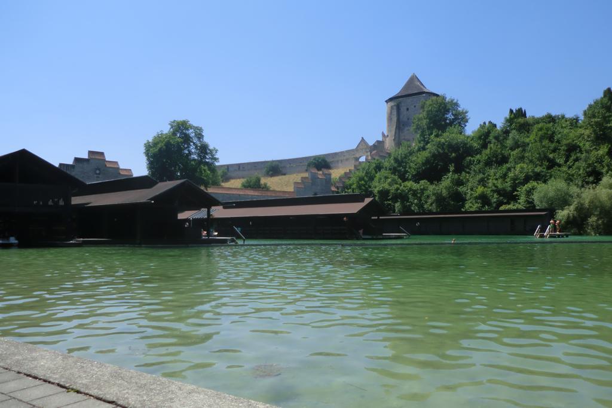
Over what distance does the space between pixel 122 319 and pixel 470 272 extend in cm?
949

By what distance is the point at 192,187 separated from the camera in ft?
109

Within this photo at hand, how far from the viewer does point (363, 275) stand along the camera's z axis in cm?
1311

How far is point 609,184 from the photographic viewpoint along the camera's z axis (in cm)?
4838

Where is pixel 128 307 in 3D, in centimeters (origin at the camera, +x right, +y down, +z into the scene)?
(-283, 166, 820)

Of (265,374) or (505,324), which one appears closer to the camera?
(265,374)

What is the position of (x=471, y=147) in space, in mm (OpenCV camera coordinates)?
(25325, -8701, 78875)

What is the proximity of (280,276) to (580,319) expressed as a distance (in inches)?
285

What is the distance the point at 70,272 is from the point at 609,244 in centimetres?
2840

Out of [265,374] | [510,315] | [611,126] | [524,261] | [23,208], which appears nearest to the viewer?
[265,374]

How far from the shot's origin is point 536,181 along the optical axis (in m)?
61.8

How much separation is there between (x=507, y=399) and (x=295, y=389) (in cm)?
167

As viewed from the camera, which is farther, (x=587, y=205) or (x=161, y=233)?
(x=587, y=205)

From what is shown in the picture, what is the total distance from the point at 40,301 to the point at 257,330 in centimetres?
452

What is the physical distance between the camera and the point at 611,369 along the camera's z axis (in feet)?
15.6

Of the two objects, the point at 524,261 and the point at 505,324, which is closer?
the point at 505,324

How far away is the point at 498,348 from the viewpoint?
18.2 feet

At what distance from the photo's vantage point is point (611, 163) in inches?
2315

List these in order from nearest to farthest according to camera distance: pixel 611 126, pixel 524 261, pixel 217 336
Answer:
pixel 217 336
pixel 524 261
pixel 611 126

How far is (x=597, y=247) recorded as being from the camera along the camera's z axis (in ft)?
87.0

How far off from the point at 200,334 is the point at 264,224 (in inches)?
1647

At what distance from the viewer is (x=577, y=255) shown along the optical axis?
2030 cm

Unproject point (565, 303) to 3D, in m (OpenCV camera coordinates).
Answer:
(4.28, 1.64, 8.48)
